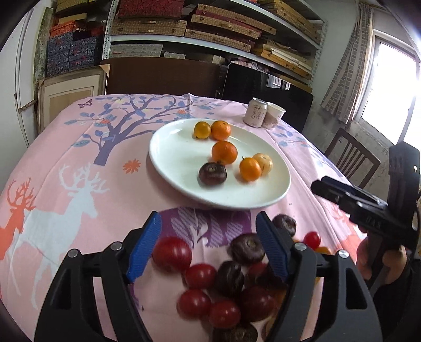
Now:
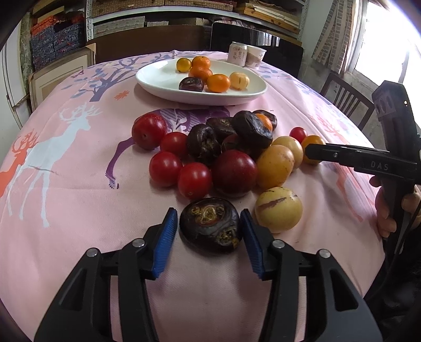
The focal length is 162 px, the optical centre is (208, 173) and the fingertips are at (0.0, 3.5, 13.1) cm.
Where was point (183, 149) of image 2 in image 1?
[210, 283]
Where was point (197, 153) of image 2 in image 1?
[225, 293]
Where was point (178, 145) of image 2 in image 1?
[205, 281]
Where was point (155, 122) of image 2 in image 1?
[179, 251]
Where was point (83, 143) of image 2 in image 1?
[90, 239]
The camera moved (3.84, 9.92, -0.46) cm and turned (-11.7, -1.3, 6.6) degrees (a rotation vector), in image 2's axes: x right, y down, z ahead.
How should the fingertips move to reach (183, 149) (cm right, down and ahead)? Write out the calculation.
Same point in image 1: (210, 283)
Lens distortion: too large to triangulate
Depth by eye ≈ 15.0 cm
Right of the camera = (x − centre x) × depth / focal length = (183 − 208) × 15.0 / 162 = -2.3 cm
Down from the camera = (y − centre y) × depth / focal length = (149 − 173) × 15.0 / 162 = -2.2 cm
Offset = (right, down, depth) − fingertips = (-2.3, -2.2, 15.0) − (0.0, 3.5, 13.1) = (-2.3, -5.7, 1.9) cm
Between the fingers? no
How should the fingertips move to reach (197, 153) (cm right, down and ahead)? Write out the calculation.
Same point in image 1: (225, 293)
Lens distortion: too large to triangulate
Depth by eye ≈ 14.1 cm
Right of the camera = (x − centre x) × depth / focal length = (197 − 208) × 14.1 / 162 = -1.0 cm
Down from the camera = (y − centre y) × depth / focal length = (153 − 173) × 14.1 / 162 = -1.7 cm
Offset = (right, down, depth) − fingertips = (-1.0, -1.7, 14.1) − (0.0, 3.5, 13.1) = (-1.0, -5.2, 1.0) cm
Between the fingers? no
